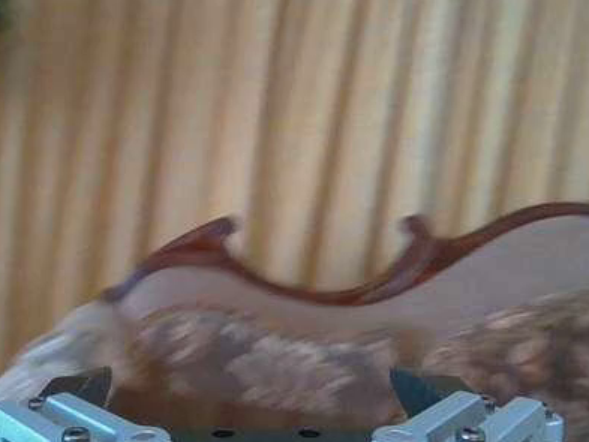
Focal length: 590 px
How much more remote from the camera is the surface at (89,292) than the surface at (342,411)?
2.4 feet.
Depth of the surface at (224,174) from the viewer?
7.4 feet.
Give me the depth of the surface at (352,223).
7.6 feet.
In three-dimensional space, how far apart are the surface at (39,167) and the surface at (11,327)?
2.1 feet.
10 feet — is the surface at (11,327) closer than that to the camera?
Yes.
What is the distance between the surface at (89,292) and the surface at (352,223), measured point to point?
3.5 feet.
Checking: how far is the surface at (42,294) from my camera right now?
7.3 feet.
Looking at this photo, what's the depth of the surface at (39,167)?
7.1 feet.
